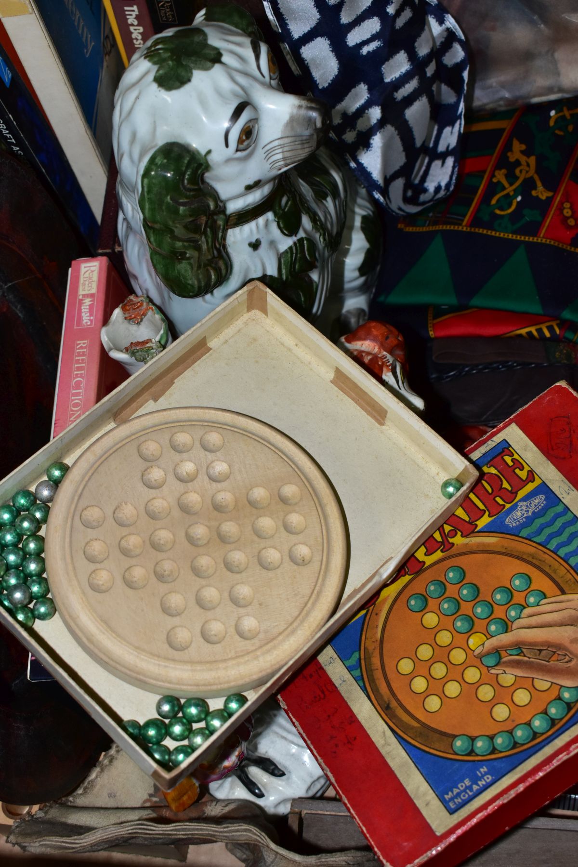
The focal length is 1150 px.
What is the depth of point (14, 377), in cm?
87.3
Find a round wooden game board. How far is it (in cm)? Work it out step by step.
Location: (194, 550)
Endpoints: (46, 553), (345, 548)
Apparent size = √((345 − 46)² + (553 − 548)²) = 299 px
Real size ≈ 18.7 cm
Distance = focal length × real size / apparent size = 1150 × 18.7 / 299 = 71.9 cm
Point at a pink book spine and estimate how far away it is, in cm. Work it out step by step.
Location: (85, 341)
Endpoints: (57, 434), (98, 256)
Apparent size = √((98 − 57)² + (434 − 256)²) = 183 px
Real size ≈ 13.9 cm
Distance = focal length × real size / apparent size = 1150 × 13.9 / 183 = 87.3 cm
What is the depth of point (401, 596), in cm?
77.8
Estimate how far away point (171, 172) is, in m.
0.703
